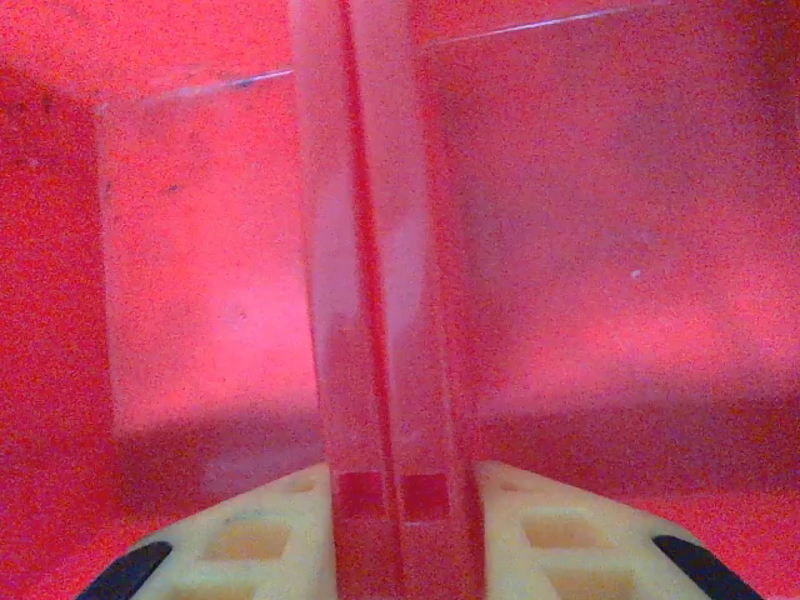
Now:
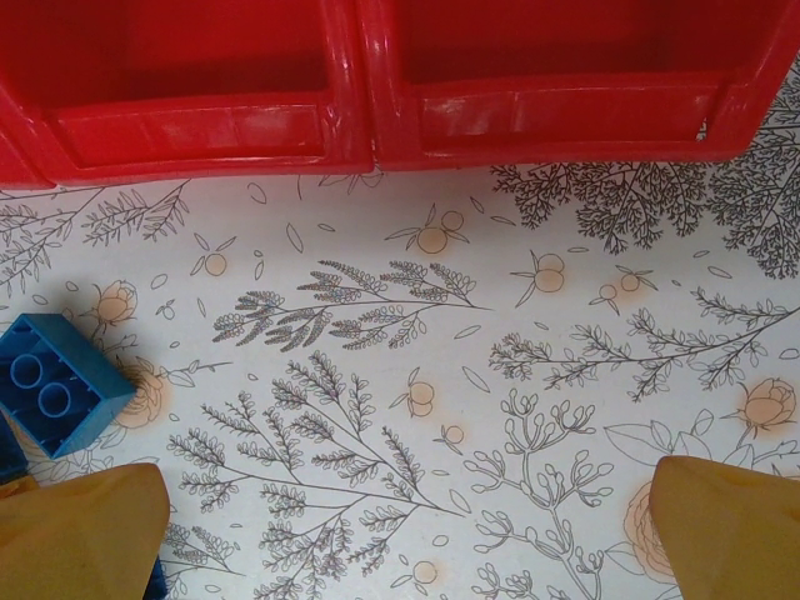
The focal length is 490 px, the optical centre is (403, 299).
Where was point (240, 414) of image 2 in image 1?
out of view
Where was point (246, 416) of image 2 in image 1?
out of view
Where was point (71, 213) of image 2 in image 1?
out of view
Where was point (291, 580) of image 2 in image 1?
out of view
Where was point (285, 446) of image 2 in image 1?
out of view
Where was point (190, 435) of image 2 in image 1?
out of view
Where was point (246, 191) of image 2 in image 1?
out of view
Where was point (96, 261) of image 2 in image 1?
out of view
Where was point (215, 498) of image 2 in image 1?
out of view
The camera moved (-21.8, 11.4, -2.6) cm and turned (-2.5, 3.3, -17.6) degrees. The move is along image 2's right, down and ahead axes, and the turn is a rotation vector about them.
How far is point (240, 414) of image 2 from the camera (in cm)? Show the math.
Same point in image 1: out of view, so can't triangulate
Depth ≈ 19.8 cm
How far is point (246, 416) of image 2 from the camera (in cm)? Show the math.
Same point in image 1: out of view, so can't triangulate
Depth ≈ 19.8 cm
